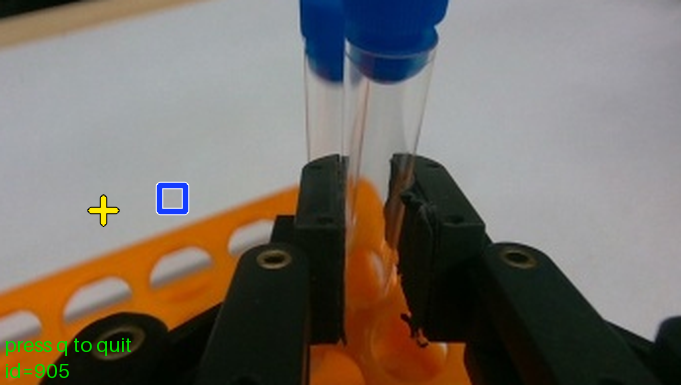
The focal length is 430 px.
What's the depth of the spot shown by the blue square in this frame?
20.0cm.

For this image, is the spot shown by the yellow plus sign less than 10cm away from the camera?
No.

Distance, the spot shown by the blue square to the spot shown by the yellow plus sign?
3.1cm.

